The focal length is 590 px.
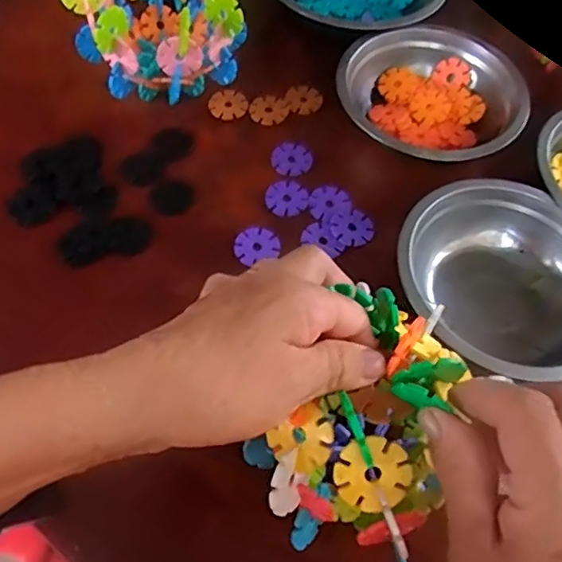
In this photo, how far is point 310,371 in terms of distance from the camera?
8.80 inches

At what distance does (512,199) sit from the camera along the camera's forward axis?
0.388 m

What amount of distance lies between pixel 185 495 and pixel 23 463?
15.2 cm

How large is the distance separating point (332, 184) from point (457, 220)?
0.330ft

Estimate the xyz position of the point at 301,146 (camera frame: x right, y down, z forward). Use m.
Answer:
(0.016, -0.106, 0.463)

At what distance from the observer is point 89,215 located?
421 millimetres

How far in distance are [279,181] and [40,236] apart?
0.177 m

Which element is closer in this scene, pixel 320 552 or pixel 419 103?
pixel 320 552

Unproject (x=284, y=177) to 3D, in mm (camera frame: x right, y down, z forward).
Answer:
(3, -79, 449)

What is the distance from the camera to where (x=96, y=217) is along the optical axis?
16.59 inches

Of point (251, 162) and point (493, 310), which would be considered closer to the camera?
point (493, 310)

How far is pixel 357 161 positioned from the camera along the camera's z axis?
0.457 metres

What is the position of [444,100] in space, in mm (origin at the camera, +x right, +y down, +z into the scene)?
(133, -146, 475)

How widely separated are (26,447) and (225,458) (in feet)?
0.534

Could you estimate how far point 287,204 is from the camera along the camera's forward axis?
1.430 ft

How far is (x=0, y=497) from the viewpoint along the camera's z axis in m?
0.205

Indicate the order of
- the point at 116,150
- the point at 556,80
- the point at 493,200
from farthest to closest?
the point at 556,80 → the point at 116,150 → the point at 493,200

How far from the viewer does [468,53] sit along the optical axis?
1.491 ft

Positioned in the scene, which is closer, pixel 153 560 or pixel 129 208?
pixel 153 560

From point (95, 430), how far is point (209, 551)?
6.40 inches

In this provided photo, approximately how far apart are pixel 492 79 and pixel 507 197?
118 mm

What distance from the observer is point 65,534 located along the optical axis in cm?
31.6

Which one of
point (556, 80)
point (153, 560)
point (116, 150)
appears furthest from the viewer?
point (556, 80)
